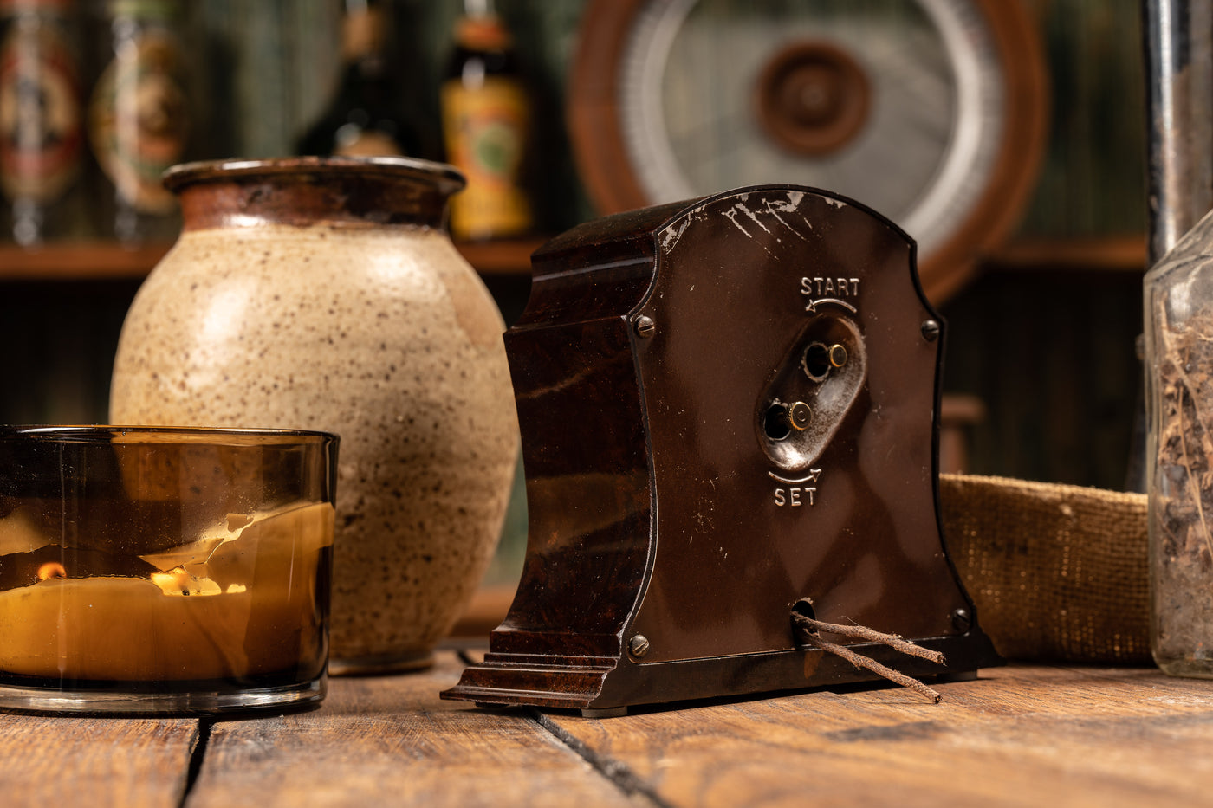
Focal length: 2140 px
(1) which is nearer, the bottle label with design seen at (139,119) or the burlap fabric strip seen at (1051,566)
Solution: The burlap fabric strip.
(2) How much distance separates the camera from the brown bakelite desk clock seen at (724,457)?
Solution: 69.2 centimetres.
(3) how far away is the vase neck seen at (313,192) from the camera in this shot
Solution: 80.0 centimetres.
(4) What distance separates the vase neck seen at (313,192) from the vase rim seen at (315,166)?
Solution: 1.0 centimetres.
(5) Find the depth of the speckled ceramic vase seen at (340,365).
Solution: 77.2 centimetres.
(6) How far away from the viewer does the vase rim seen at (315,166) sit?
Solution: 79.6 centimetres.
